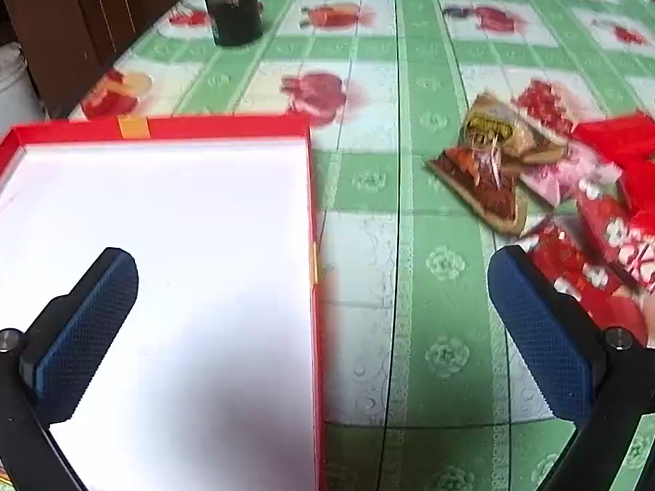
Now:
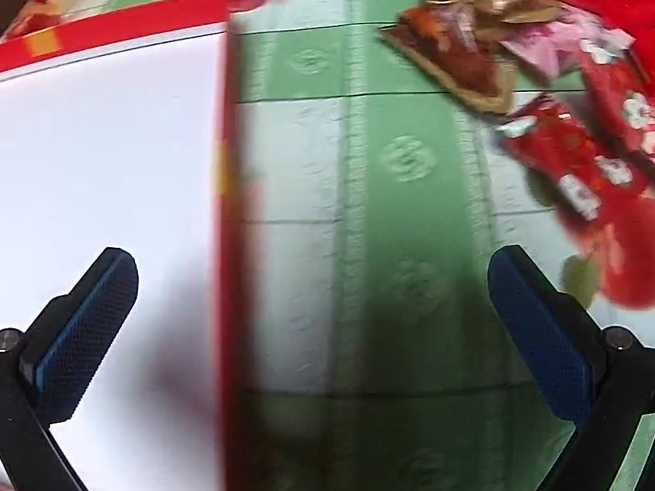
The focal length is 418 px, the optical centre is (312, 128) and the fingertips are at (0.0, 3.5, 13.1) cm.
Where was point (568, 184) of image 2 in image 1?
[560, 285]
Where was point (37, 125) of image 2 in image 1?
[130, 201]
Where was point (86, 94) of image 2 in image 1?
[175, 180]
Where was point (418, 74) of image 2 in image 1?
[455, 199]
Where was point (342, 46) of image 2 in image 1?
[395, 171]
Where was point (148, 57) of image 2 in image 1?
[236, 158]
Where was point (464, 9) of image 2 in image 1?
[495, 154]
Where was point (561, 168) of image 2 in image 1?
[555, 273]
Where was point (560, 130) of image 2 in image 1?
[557, 246]
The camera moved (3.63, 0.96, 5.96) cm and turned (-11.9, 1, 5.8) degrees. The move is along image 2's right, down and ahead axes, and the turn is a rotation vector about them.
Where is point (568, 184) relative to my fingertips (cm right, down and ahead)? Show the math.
Match in image 1: (560, 285)
Lens distortion: too large to triangulate
Depth by eye ≈ 14.4 cm
Right of the camera ≈ 10.4 cm
Down from the camera ≈ 2.3 cm
From the fingertips = (right, down, depth) - fingertips = (10.4, 2.3, 14.4) - (0.0, 3.5, 13.1) = (10.4, -1.2, 1.3) cm
Between the fingers? no
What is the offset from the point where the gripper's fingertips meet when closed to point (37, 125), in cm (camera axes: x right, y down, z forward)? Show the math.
Match in image 1: (130, 201)
Lens distortion: too large to triangulate
Depth by eye ≈ 21.4 cm
Right of the camera ≈ -16.7 cm
Down from the camera ≈ -0.2 cm
From the fingertips = (right, down, depth) - fingertips = (-16.7, -0.2, 21.4) - (0.0, 3.5, 13.1) = (-16.7, -3.7, 8.3) cm
Between the fingers? no
